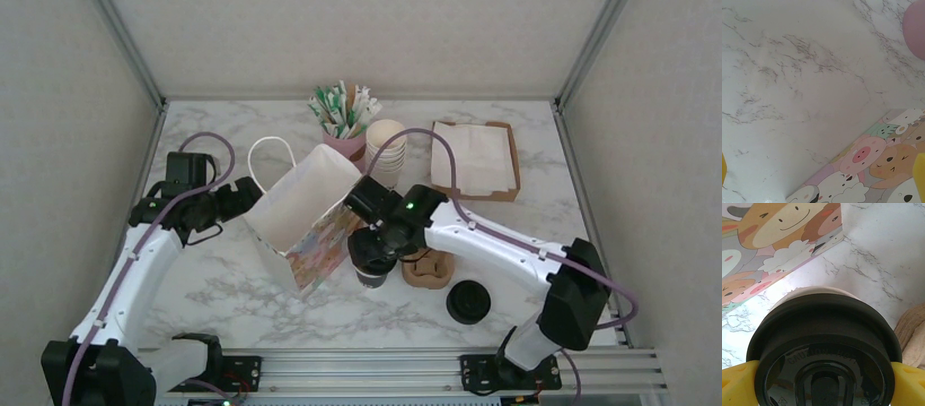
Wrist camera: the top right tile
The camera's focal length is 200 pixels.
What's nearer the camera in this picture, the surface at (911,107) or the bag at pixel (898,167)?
The bag at pixel (898,167)
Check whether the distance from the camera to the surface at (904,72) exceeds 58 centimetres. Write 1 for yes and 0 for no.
0
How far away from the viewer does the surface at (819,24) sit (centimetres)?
~26.9 centimetres
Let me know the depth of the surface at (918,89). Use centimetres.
~33.9 centimetres
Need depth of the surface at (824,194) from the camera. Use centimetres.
~21.5 centimetres
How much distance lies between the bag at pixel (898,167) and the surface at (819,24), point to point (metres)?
~0.203 metres
